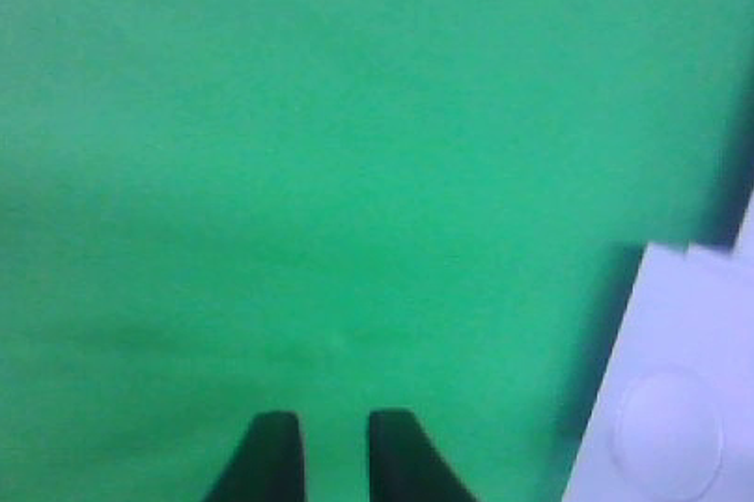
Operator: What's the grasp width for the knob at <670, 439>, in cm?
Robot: 3.1 centimeters
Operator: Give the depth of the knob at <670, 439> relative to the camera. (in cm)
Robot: 25.2 centimeters
